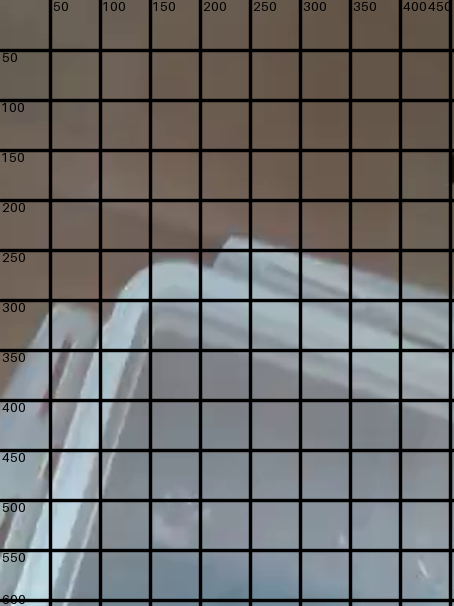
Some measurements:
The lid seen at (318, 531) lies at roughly 12.1 inches from the camera.
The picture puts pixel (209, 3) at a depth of 13.7 inches.
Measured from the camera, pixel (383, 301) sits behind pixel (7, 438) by 2.5 inches.
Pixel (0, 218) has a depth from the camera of 11.8 inches.
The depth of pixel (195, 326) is 12.4 inches.
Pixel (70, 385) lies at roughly 11.6 inches from the camera.
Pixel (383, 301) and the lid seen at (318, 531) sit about 5.1 inches from each other.
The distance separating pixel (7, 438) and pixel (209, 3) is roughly 10.1 inches.
